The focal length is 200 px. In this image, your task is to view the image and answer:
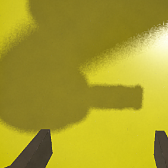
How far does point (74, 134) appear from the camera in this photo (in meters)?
0.207

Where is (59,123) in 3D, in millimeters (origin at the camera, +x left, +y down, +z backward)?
(23, 39, -206)

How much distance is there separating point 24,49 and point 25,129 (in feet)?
0.263

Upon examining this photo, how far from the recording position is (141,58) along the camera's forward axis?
0.561 ft

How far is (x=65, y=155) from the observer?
0.217m

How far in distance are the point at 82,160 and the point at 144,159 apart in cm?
6.5

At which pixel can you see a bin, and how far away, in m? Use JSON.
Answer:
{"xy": [111, 76], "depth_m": 0.181}

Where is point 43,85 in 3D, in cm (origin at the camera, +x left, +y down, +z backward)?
(3.7, 0.1, -19.6)

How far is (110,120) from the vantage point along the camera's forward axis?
19.5 cm

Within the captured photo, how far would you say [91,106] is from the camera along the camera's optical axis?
0.194 m

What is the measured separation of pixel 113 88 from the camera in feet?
0.605

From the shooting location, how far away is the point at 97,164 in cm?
21.3

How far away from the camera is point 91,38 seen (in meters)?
0.174
